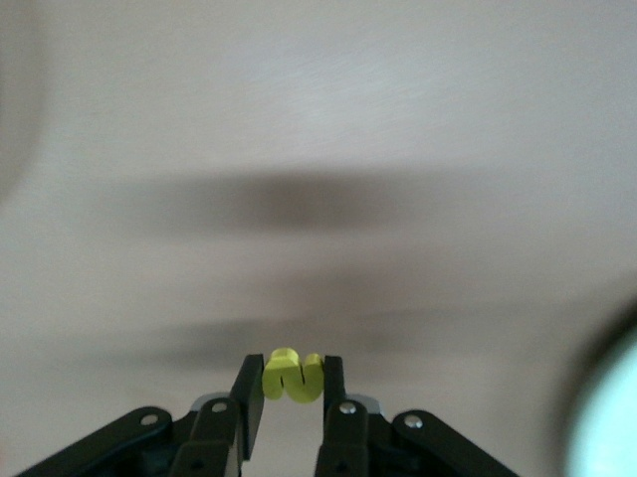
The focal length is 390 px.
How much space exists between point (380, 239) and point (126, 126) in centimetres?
13.8

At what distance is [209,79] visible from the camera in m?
0.182

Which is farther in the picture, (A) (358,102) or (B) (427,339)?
(B) (427,339)

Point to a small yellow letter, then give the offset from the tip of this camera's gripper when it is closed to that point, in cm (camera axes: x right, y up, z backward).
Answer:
(293, 376), offset (0.0, 0.7, 1.4)

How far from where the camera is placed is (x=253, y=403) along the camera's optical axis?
135 mm

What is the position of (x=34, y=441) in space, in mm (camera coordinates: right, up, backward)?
(-175, -123, -233)

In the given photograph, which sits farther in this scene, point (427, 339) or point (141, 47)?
point (427, 339)

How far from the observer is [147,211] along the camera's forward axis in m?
0.197

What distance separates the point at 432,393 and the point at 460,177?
0.119m

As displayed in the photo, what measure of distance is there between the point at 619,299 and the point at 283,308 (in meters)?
0.175

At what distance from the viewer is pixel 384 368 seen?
212mm

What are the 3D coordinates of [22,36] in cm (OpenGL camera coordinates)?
(-14.1, 9.6, -18.1)

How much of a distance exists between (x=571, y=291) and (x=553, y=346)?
3.1cm

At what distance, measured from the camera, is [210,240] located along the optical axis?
0.200m

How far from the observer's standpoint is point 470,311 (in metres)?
0.202

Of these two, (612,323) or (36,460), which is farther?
(36,460)

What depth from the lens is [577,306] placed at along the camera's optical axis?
0.199 meters

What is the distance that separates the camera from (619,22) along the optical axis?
16.9 cm
